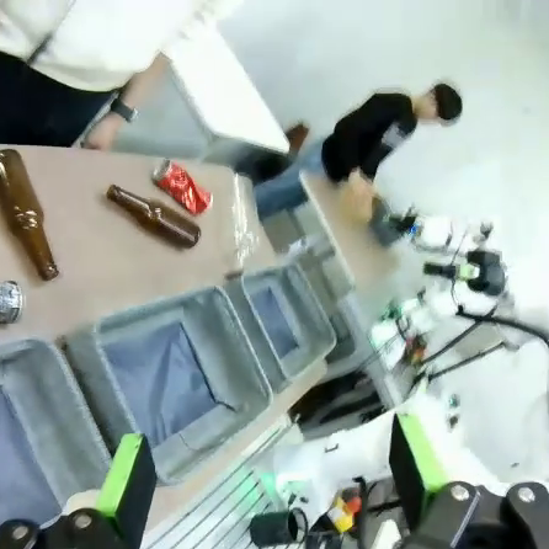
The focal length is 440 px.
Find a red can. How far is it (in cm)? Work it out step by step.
Pixel: (170, 175)
Endpoints: (157, 166), (207, 207)
Size in pixels = sqrt((207 - 157)^2 + (207 - 166)^2) = 65 px
Actual size ≈ 13.1 cm
Distance = focal length * actual size / size in pixels = 440 * 13.1 / 65 = 88.7 cm
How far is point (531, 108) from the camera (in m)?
2.491
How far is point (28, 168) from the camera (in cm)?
62.4
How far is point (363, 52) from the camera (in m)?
2.961
